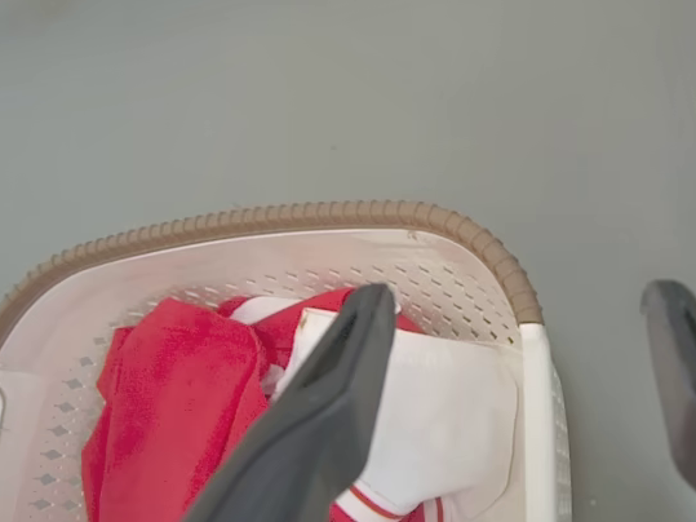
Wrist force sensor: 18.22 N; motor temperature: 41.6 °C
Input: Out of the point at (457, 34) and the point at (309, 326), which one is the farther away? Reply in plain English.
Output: The point at (457, 34), it's more distant.
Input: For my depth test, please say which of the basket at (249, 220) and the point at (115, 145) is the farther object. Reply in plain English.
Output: It would be the point at (115, 145).
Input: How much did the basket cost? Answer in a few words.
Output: Can't tell from the photo.
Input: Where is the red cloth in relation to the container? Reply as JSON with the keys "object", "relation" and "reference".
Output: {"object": "red cloth", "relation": "in", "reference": "container"}
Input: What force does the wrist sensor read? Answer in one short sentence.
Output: The wrist force sensor reads 18.22 N.
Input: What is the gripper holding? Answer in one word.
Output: Nothing
